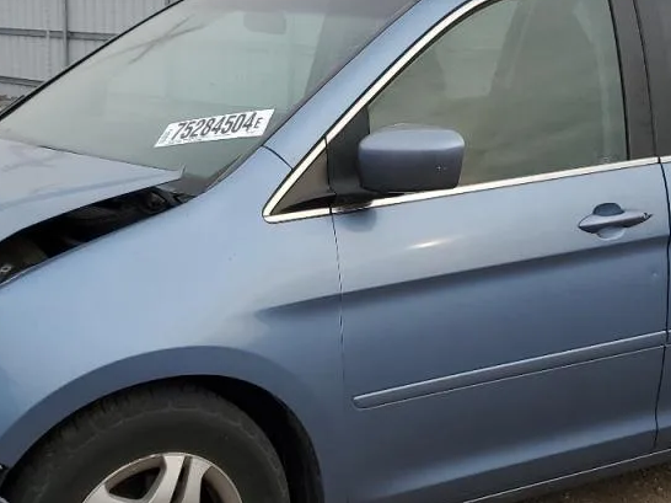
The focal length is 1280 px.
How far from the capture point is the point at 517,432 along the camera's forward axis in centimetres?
343

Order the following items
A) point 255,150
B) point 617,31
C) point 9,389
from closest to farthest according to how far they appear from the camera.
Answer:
1. point 9,389
2. point 255,150
3. point 617,31

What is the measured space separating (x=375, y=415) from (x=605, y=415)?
2.65 ft

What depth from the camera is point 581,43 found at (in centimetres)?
363

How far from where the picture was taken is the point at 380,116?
322 centimetres

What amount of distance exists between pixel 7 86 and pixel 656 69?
16.8m

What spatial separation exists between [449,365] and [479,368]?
0.10 metres

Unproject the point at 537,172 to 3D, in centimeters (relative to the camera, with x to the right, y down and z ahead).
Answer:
(54, -21, 343)

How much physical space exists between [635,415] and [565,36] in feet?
3.61

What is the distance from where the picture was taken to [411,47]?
130 inches

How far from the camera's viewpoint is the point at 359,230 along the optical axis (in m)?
3.10

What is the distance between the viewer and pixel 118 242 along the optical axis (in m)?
2.87

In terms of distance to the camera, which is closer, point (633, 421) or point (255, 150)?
point (255, 150)

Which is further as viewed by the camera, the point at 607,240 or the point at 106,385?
the point at 607,240

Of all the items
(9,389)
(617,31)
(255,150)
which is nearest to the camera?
(9,389)

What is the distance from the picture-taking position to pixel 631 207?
3.54 meters

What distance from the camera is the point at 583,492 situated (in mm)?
4222

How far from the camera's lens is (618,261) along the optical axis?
3.51 m

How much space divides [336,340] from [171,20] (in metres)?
1.65

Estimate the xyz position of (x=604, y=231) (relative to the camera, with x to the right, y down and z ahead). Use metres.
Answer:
(0.73, -0.05, 3.48)

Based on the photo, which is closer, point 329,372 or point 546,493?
point 329,372

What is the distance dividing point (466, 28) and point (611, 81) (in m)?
0.49

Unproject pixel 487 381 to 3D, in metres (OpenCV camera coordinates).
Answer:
(0.40, 0.34, 3.32)
